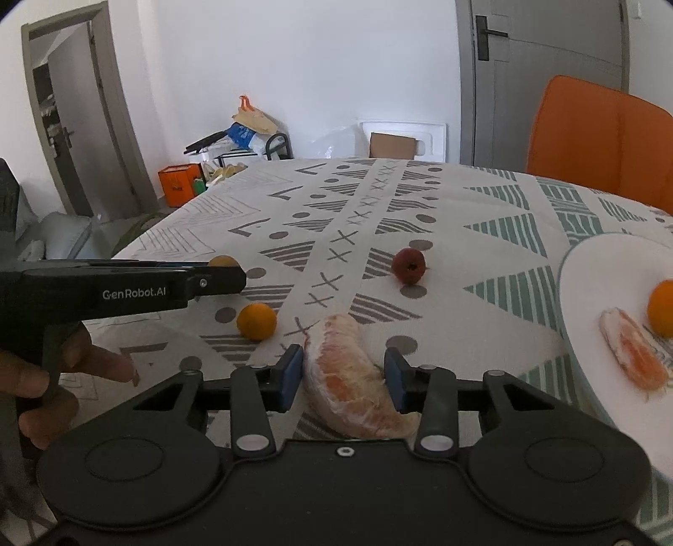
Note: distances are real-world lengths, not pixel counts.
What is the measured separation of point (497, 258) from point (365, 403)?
173 millimetres

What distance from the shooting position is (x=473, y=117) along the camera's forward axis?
1.298 meters

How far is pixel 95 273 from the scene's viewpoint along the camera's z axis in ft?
0.320

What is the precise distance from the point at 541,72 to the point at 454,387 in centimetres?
160.5

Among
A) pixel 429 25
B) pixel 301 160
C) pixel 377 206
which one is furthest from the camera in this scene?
pixel 429 25

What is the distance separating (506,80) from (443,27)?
389 millimetres

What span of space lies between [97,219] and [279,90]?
2.334 m

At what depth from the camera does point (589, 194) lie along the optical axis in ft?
1.003

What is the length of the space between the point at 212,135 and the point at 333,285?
79.99 inches

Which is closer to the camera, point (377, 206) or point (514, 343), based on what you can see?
point (514, 343)

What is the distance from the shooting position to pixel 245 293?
0.232 meters

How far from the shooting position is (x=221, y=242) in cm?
29.5

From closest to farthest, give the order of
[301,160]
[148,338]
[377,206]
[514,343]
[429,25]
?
[514,343]
[148,338]
[377,206]
[301,160]
[429,25]

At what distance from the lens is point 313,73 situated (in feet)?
4.733

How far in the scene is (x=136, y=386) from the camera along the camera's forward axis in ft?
0.557

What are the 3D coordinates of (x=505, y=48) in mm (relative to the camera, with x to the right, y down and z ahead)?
(732, -1053, 1010)

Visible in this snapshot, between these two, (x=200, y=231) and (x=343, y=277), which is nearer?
(x=343, y=277)

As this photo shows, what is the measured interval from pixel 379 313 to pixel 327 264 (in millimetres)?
65

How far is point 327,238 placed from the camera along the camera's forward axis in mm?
266

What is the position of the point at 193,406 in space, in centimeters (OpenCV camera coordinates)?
(-4.0, 3.3, 7.0)

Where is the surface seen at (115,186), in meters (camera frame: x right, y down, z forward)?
(-2.046, -0.820, 2.156)

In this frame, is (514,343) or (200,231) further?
(200,231)

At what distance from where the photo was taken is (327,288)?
22.7 cm
